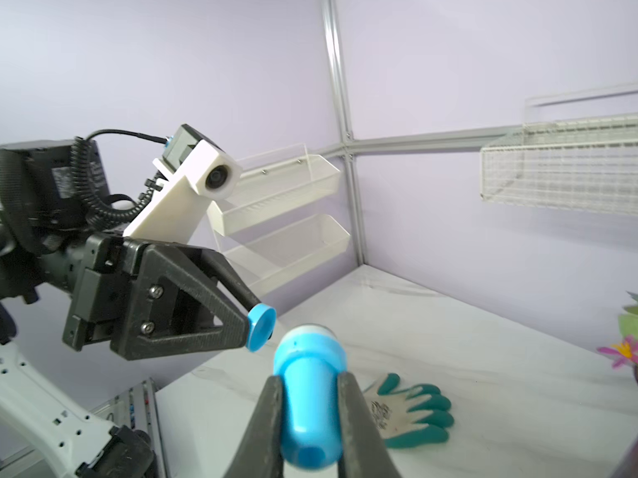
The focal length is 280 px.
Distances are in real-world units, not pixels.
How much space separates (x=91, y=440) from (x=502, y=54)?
2.826 ft

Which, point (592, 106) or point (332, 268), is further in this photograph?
point (332, 268)

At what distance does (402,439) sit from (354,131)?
0.741m

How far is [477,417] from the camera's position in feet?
1.571

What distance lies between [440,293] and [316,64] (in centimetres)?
70.7

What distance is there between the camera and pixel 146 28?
54.9 cm

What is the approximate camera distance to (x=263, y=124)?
2.402ft

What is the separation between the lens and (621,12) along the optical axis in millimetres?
388

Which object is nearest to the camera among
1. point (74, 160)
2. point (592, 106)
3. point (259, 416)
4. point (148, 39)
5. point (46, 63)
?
point (259, 416)

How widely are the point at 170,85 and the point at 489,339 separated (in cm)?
86.3

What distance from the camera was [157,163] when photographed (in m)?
0.195

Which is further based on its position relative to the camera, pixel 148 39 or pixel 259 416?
pixel 148 39

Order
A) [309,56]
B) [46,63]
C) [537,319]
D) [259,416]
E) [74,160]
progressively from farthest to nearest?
1. [309,56]
2. [537,319]
3. [46,63]
4. [74,160]
5. [259,416]

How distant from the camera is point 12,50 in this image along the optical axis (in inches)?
17.64

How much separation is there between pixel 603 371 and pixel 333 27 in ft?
3.073

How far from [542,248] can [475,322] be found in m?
0.204

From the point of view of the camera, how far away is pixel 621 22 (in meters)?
0.391

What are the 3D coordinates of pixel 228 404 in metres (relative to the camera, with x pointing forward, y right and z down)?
(0.589, -0.193, 0.325)

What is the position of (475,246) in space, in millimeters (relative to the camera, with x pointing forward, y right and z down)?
(687, 376, 16)

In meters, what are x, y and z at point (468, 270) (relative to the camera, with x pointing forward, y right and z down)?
(0.721, 0.376, 0.072)

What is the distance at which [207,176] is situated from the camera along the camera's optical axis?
195 millimetres

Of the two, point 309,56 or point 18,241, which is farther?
point 309,56

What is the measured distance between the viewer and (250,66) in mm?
683
